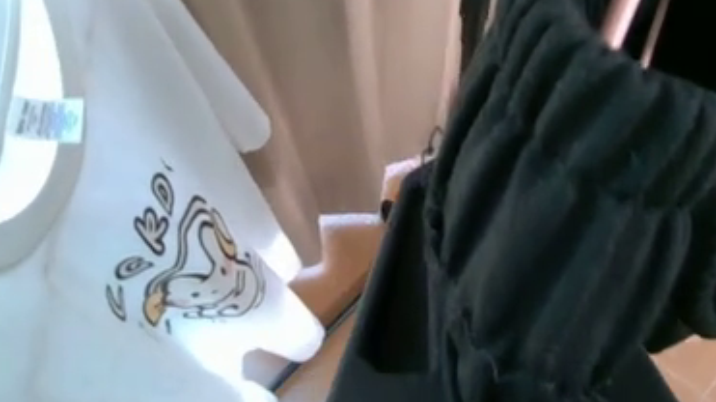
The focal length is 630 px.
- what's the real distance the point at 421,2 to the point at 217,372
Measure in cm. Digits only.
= 66.9
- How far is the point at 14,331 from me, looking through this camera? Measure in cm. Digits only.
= 33.9
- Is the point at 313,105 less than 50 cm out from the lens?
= No.
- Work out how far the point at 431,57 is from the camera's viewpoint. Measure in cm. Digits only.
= 118.1
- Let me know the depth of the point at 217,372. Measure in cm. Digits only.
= 72.2
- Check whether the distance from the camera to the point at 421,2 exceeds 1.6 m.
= No.
